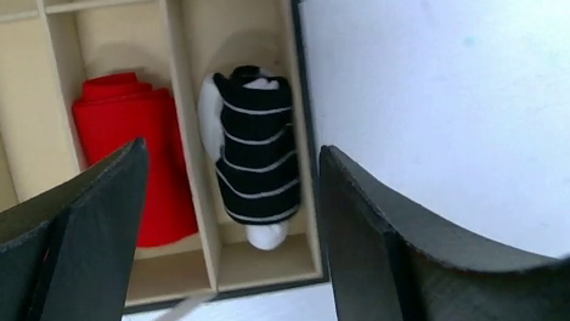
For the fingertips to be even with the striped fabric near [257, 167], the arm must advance 4.8 cm.
